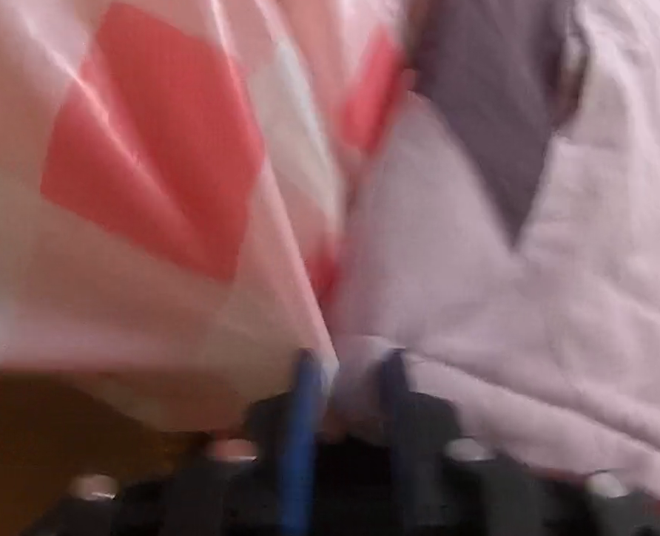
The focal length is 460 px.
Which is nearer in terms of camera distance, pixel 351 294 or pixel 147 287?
pixel 147 287

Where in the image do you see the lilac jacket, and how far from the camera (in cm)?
(628, 276), 18.2 cm

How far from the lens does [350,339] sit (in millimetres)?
145

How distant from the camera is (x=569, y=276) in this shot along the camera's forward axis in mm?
172

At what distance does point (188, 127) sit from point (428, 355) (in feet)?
0.34

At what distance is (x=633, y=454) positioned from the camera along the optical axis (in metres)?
0.16

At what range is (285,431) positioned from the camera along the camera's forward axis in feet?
0.28

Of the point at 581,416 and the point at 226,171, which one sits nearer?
the point at 226,171

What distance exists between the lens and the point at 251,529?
0.211 ft

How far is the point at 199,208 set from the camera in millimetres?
107

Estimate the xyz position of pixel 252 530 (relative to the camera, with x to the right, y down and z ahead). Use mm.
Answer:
(-13, 43, 64)

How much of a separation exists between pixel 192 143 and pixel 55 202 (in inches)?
1.42

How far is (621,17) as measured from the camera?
0.23 metres

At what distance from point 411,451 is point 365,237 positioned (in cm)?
8.9

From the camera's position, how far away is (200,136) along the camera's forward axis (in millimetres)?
105

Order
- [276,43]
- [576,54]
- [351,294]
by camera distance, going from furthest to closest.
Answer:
[576,54], [351,294], [276,43]

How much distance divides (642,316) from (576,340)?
1.99 inches

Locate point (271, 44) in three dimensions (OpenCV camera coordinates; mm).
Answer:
(-18, -67, 124)
